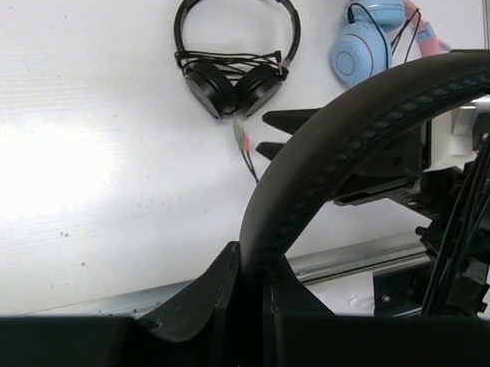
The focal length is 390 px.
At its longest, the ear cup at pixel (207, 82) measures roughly 0.07 m.
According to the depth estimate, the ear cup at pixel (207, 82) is 0.44 m from the camera.
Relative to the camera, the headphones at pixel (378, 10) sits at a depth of 0.51 m.
